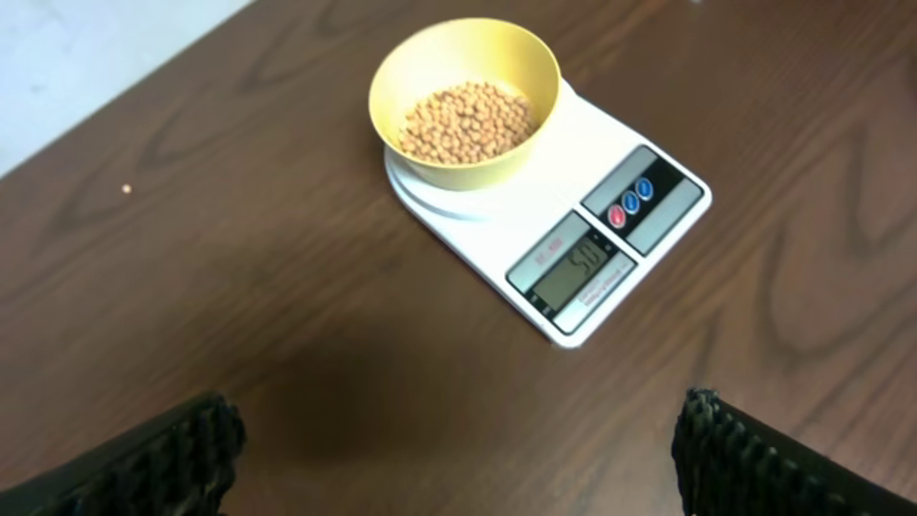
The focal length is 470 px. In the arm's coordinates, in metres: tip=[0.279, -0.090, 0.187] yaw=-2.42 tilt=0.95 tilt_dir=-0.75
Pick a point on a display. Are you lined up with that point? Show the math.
Display: pixel (583, 260)
Going straight down, the gripper lands at: (505, 474)
Offset right in the picture ≈ 0.055 m
Offset up in the picture ≈ 0.123 m
Picture right, in the arm's axes = (cos(yaw), sin(yaw)) = (cos(-2.42), sin(-2.42)) = (-0.751, -0.661)
Picture up, in the arm's axes = (-sin(yaw), cos(yaw)) = (0.661, -0.751)
Move = offset right × picture right + offset up × picture up = 0.055 × (-0.751, -0.661) + 0.123 × (0.661, -0.751) = (0.040, -0.129) m
Target = tip + move = (0.279, -0.090) + (0.040, -0.129) = (0.319, -0.219) m
Length of the move = √(0.040² + (-0.129)²) = 0.135 m
Lined up (within 0.02 m)? 0.135 ≥ 0.02, so no
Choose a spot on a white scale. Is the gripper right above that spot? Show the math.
White scale: pixel (565, 234)
Going straight down, the gripper lands at: (505, 474)
Offset right in the picture ≈ 0.045 m
Offset up in the picture ≈ 0.142 m
Picture right, in the arm's axes = (cos(yaw), sin(yaw)) = (cos(-2.42), sin(-2.42)) = (-0.751, -0.661)
Picture up, in the arm's axes = (-sin(yaw), cos(yaw)) = (0.661, -0.751)
Move = offset right × picture right + offset up × picture up = 0.045 × (-0.751, -0.661) + 0.142 × (0.661, -0.751) = (0.060, -0.136) m
Target = tip + move = (0.279, -0.090) + (0.060, -0.136) = (0.339, -0.226) m
Length of the move = √(0.060² + (-0.136)²) = 0.149 m
Lined up (within 0.02 m)? 0.149 ≥ 0.02, so no
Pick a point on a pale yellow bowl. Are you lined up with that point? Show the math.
Pale yellow bowl: pixel (473, 49)
Going straight down, the gripper lands at: (505, 474)
Offset right in the picture ≈ -0.009 m
Offset up in the picture ≈ 0.264 m
Picture right, in the arm's axes = (cos(yaw), sin(yaw)) = (cos(-2.42), sin(-2.42)) = (-0.751, -0.661)
Picture up, in the arm's axes = (-sin(yaw), cos(yaw)) = (0.661, -0.751)
Move = offset right × picture right + offset up × picture up = -0.009 × (-0.751, -0.661) + 0.264 × (0.661, -0.751) = (0.181, -0.192) m
Target = tip + move = (0.279, -0.090) + (0.181, -0.192) = (0.460, -0.282) m
Length of the move = √(0.181² + (-0.192)²) = 0.264 m
Lined up (within 0.02 m)? 0.264 ≥ 0.02, so no
